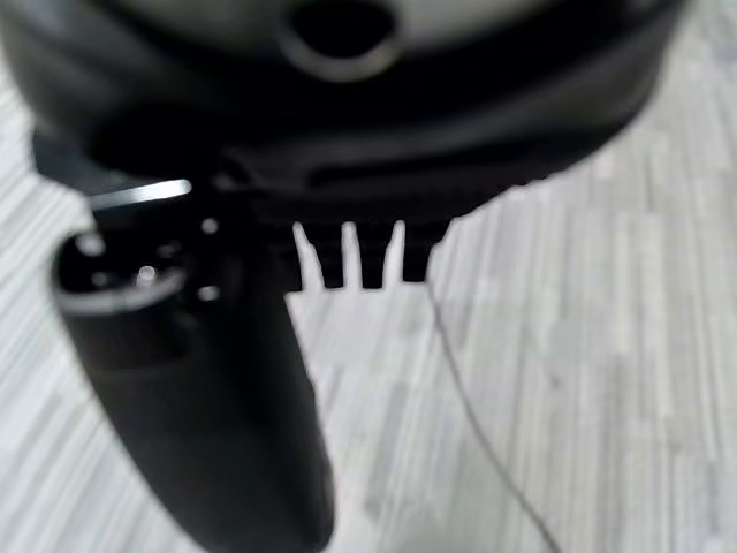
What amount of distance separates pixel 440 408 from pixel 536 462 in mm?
169

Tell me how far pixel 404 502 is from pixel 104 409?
1.953 feet

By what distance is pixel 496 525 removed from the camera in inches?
20.97

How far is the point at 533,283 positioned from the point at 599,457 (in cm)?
32.7

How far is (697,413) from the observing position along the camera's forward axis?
0.571m

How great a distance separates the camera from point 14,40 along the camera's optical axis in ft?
0.141

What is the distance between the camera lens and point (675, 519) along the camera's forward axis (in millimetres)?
512

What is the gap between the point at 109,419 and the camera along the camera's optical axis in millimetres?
71

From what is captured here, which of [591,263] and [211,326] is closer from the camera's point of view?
[211,326]

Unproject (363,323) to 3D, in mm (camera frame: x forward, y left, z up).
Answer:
(724, 9, -71)

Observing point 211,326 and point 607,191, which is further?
point 607,191

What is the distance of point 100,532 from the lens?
606 millimetres

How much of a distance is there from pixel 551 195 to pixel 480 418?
1.801ft

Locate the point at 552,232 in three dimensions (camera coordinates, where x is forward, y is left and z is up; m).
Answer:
(0.778, -0.413, 0.128)

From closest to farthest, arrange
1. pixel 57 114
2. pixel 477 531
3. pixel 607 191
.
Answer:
pixel 57 114 < pixel 477 531 < pixel 607 191

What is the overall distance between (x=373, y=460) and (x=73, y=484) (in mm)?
579

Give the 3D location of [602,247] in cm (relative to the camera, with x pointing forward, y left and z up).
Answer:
(75.1, -50.8, 9.1)

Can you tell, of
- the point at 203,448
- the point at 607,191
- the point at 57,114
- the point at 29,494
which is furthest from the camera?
the point at 607,191

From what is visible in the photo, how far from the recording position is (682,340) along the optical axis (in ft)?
2.092

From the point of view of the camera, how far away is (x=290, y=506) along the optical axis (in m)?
0.092

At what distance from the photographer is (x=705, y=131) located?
85.5 cm

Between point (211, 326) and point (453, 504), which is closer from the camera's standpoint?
point (211, 326)

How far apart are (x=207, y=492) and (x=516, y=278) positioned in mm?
745
